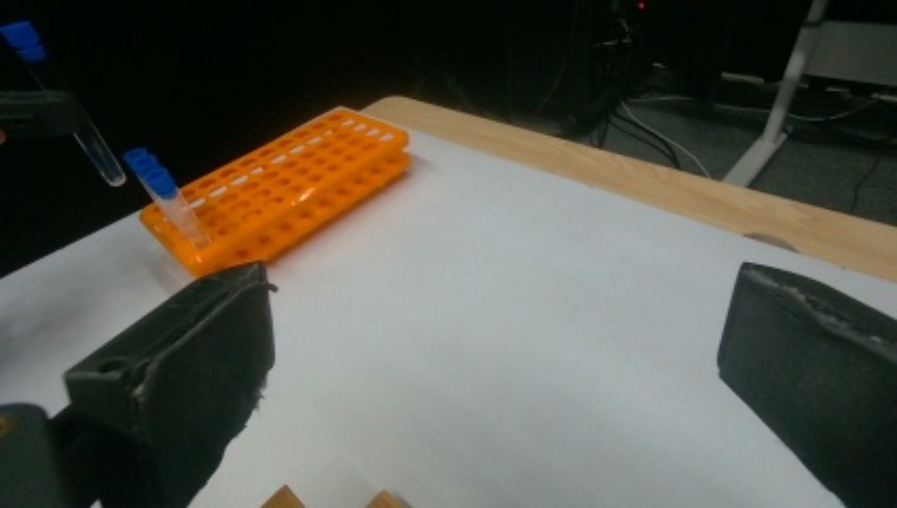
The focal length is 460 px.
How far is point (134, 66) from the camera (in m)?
0.857
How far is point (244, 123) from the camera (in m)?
1.096
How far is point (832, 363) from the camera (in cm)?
6.4
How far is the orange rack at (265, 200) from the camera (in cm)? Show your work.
Physical span ≈ 23.8 cm
Edges: (172, 252), (402, 132)
Span in pixels = √((402 - 172)² + (252 - 132)²) = 259 px
Distance = focal length · physical span / span in pixels = 460 · 23.8 / 259 = 42.3 cm
